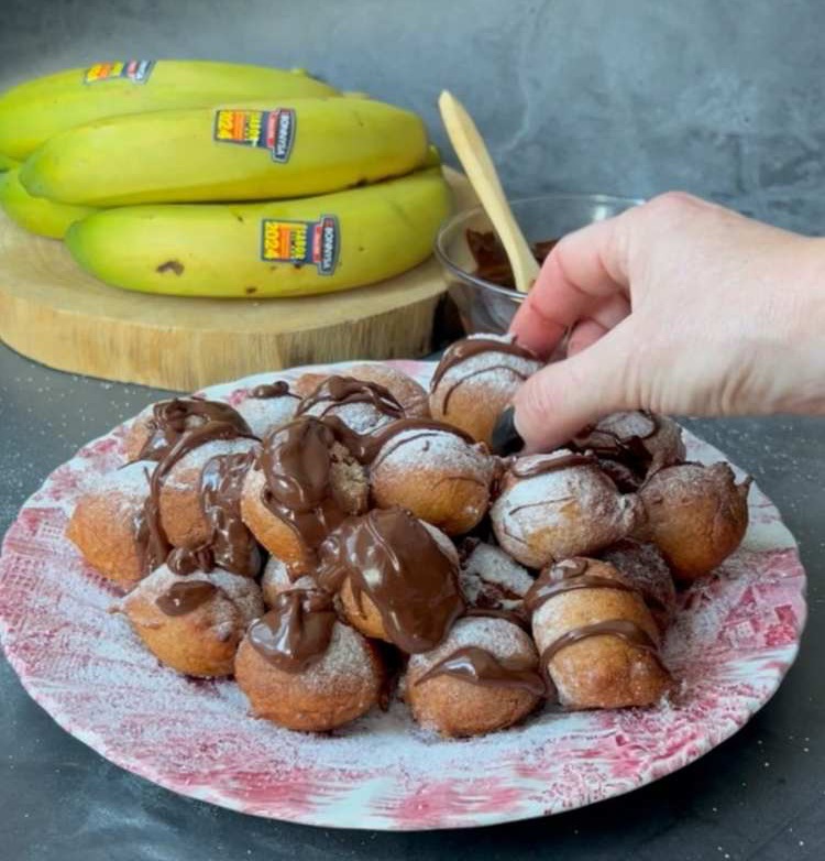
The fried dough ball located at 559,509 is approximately four centimetres in width.
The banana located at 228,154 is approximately four centimetres in width.
